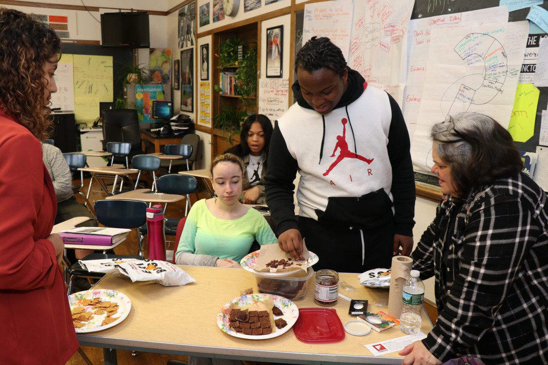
**Is distance camera to pixel (9, 231) smaller than 300 cm?**
yes

**Tell me the distance between pixel (348, 273) and the cardboard tube at (397, 283).**
35 cm

**What's the range from the camera to the snack chip bag at (141, 270)?**
224 cm

